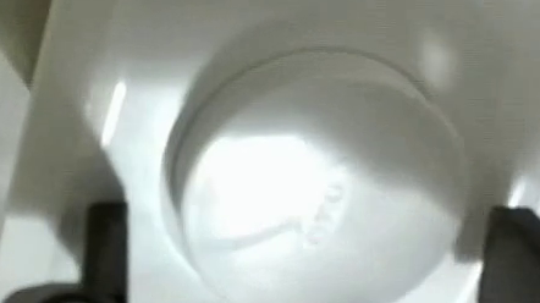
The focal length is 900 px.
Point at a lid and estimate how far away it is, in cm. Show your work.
Location: (334, 111)
Edges: (181, 248), (453, 127)
Span in pixels = sqrt((453 - 181)^2 + (248 - 127)^2) = 298 px
Real span ≈ 5.2 cm
Distance = focal length * real span / span in pixels = 900 * 5.2 / 298 = 15.7 cm
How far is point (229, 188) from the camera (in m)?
0.16
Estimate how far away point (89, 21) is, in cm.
15.0
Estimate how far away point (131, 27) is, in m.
0.15
